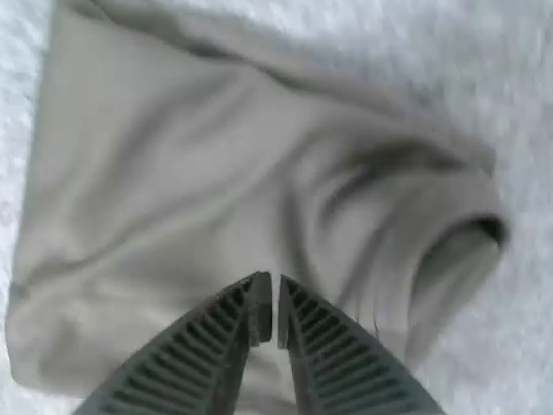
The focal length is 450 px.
[request] Looking at this photo, what's the depth of the olive shirt seen at (x=171, y=192)?
[reply] 0.185 metres
[request] Looking at this photo, what's the depth of the spot at (x=342, y=57)?
[reply] 0.173 metres
[request] Looking at this photo, what's the depth of the spot at (x=378, y=353)?
[reply] 0.096 metres
[request] Looking at this photo, what's the depth of the spot at (x=212, y=242)?
[reply] 0.189 metres
[request] Looking at this photo, what's the depth of the spot at (x=213, y=350)?
[reply] 0.100 metres
[request] Looking at this photo, what's the depth of the spot at (x=32, y=282)?
[reply] 0.204 metres
[request] How far is the spot at (x=287, y=413) from me, looking through this camera?
[reply] 0.224 metres
[request] I want to know how far the olive shirt seen at (x=171, y=192) is from the spot at (x=213, y=350).
[reply] 0.097 metres
